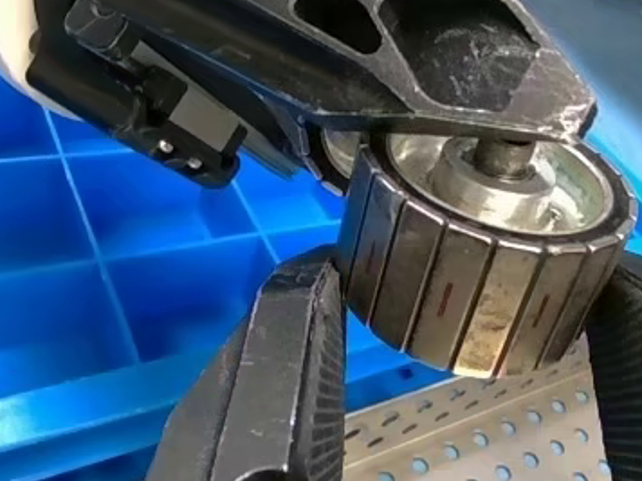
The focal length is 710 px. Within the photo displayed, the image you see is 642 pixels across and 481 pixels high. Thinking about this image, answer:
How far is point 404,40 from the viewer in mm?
81

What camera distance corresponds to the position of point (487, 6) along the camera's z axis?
82 mm

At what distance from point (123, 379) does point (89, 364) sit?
0.07m

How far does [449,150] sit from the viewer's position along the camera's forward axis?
0.08m

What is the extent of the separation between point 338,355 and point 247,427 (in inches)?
0.73

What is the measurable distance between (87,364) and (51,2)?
0.14 meters

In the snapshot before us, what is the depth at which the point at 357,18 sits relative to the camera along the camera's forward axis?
8.1 cm

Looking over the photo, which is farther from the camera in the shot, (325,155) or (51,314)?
(51,314)

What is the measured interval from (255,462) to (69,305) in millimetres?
184

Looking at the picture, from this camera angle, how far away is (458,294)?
78 mm

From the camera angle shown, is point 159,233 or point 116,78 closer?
point 116,78

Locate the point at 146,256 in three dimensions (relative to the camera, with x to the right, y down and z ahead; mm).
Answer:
(-55, 5, 233)

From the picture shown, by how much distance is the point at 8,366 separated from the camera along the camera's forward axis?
0.23 metres

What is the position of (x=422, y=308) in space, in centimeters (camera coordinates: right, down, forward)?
(1.2, 0.8, 8.2)

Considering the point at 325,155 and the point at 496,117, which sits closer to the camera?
the point at 496,117

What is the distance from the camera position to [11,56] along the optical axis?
127 millimetres

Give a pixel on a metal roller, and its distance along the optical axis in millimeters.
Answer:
(487, 236), 74 millimeters

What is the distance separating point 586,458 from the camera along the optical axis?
27.1cm
